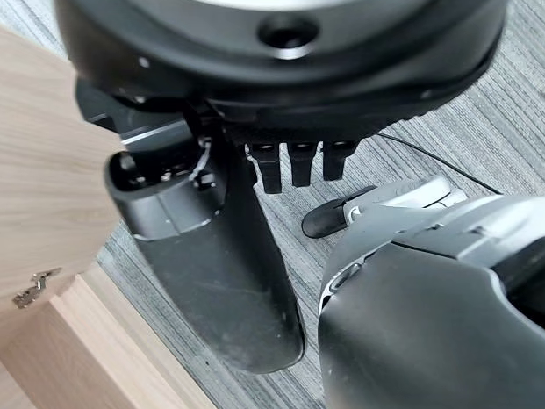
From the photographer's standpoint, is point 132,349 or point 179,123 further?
point 132,349

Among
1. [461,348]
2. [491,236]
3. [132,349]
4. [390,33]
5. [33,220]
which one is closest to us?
[390,33]

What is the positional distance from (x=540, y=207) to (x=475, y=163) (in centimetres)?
59.5

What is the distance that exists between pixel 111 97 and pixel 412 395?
11.7 cm

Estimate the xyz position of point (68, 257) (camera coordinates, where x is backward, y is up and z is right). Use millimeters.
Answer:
(-580, -117, -449)

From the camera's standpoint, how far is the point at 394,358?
0.290 ft

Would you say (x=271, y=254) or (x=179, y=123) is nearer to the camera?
(x=179, y=123)

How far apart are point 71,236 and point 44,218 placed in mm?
99

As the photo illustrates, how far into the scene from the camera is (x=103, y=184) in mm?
528

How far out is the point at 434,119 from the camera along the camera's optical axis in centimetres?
58.5

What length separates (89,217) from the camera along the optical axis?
0.554 metres

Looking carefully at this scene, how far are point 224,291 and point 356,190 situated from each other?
1.890ft

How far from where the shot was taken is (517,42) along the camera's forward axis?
0.559 metres

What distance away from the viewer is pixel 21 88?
30.8cm

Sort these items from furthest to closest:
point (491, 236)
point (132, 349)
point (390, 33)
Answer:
1. point (132, 349)
2. point (491, 236)
3. point (390, 33)

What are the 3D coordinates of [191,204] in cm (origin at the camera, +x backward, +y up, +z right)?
(-7.1, 0.0, -2.2)

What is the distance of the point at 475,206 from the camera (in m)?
0.124

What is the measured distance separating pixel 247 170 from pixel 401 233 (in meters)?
0.106

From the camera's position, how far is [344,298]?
5.14 inches

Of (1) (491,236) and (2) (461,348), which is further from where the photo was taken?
(1) (491,236)

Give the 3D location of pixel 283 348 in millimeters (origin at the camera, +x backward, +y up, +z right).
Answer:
(-122, -68, 5)

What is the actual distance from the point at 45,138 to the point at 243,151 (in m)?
0.425

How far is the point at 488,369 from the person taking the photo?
0.215 ft
